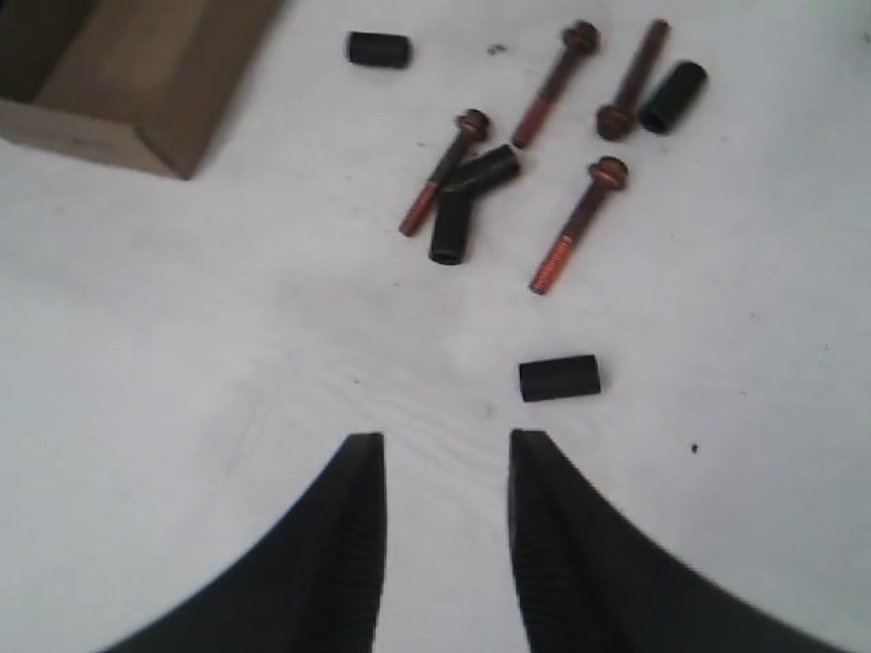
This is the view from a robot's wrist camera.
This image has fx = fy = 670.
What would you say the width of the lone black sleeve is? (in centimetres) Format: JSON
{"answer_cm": 1.8}

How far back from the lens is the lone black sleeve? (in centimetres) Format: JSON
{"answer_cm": 29.4}

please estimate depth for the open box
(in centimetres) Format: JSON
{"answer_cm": 42.5}

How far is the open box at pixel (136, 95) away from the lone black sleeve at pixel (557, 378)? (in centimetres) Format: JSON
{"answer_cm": 31.8}

